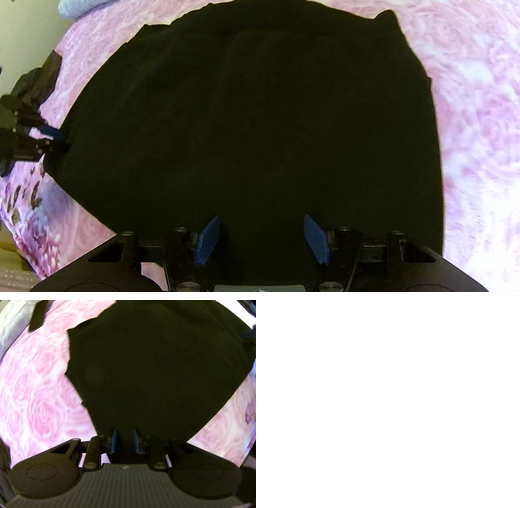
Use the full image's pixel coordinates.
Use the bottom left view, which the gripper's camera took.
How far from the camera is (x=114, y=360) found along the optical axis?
18.4 cm

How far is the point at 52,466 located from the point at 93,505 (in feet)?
0.120

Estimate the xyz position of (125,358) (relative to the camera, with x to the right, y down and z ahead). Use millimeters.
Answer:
(-2, -76, 181)

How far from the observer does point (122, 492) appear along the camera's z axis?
0.043m

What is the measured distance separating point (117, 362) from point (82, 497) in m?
0.182

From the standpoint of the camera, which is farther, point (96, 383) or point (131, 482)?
point (96, 383)

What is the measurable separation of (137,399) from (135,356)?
70 mm

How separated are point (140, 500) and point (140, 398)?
0.145m

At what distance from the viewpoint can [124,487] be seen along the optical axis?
4.6cm

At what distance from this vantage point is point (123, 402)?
175 millimetres

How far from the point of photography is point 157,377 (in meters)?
0.172

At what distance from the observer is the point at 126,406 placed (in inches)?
6.85

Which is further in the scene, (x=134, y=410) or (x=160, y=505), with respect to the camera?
(x=134, y=410)

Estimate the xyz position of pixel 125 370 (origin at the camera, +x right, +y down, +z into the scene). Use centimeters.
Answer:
(-0.1, -5.5, 18.0)

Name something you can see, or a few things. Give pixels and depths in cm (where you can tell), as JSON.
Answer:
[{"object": "black garment", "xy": [152, 367], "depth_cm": 17.4}, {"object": "pink rose-patterned bedspread", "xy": [35, 389]}]

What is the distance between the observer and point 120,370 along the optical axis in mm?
181

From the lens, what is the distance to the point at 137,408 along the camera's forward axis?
6.76 inches

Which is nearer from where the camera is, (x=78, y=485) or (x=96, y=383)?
(x=78, y=485)
